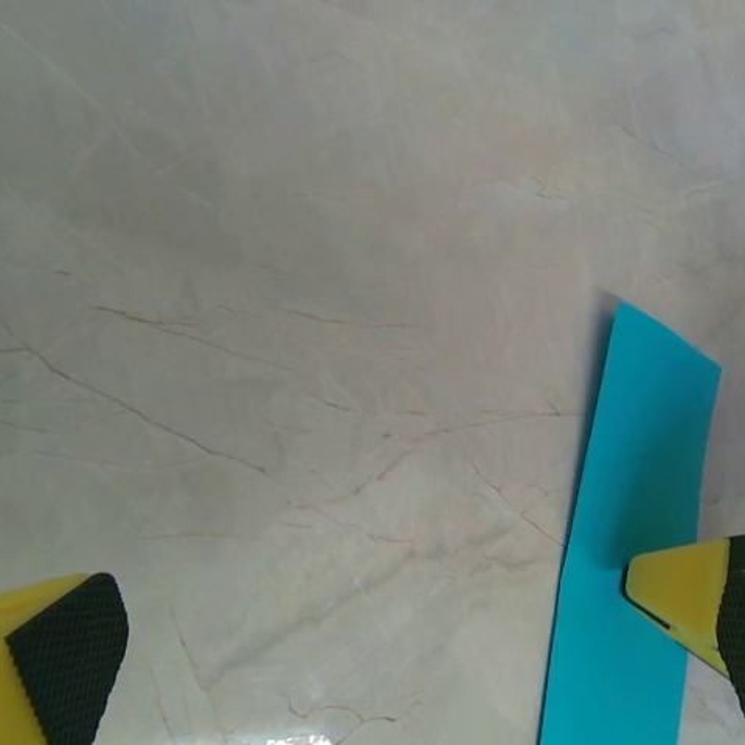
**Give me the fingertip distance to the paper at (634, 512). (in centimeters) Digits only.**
18.2

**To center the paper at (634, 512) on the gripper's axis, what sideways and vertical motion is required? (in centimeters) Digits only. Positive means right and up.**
(9.0, -8.9)

